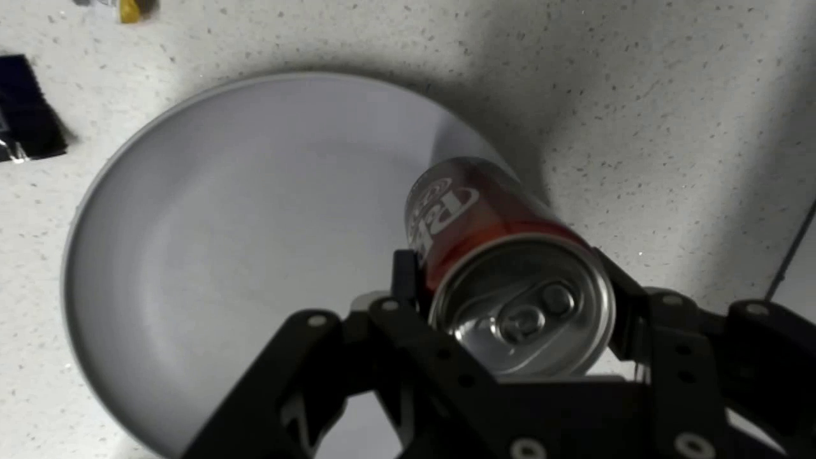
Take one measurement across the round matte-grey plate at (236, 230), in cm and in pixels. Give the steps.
Real size ≈ 22.3 cm
Edge pixels: (78, 359), (409, 92)
Size in the image = √((409 - 78)² + (359 - 92)²) = 425 px
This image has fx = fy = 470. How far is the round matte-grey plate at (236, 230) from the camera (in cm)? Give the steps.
Distance from the camera = focal length × real size / size in the image = 470 × 22.3 / 425 = 24.7 cm
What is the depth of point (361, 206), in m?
0.255
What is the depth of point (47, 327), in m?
0.256
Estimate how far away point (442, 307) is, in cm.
13.6
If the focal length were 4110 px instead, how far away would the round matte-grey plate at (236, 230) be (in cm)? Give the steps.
Distance from the camera = focal length × real size / size in the image = 4110 × 22.3 / 425 = 215.7 cm
